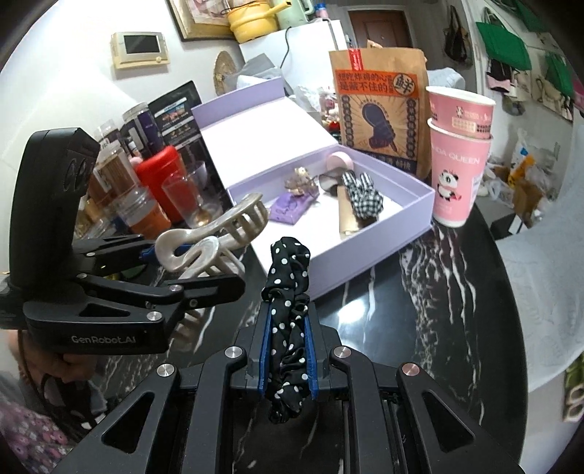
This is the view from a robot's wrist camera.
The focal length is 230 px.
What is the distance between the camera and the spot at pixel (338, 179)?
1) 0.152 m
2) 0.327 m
2)

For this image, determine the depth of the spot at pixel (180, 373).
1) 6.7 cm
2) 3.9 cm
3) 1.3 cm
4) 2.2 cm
1)

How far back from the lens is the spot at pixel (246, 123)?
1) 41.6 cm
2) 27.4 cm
1)

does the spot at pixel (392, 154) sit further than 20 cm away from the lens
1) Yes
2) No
1)

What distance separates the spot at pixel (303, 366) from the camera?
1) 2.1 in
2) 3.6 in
2)

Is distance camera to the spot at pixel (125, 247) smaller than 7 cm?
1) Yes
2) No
2)

